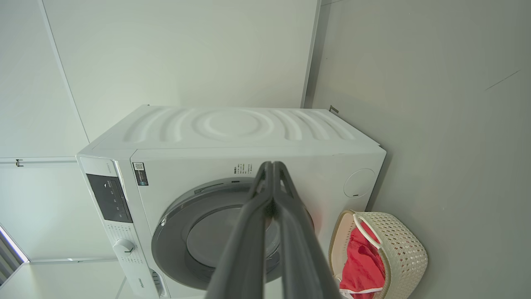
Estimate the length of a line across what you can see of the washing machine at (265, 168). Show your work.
Physical span: about 73.7 cm
Opposite edges: (103, 224), (365, 135)
Apparent span = sqrt((365 - 103)^2 + (224 - 135)^2) = 277 px
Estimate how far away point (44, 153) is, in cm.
92.4
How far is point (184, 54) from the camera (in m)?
0.870
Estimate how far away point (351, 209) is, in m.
0.617
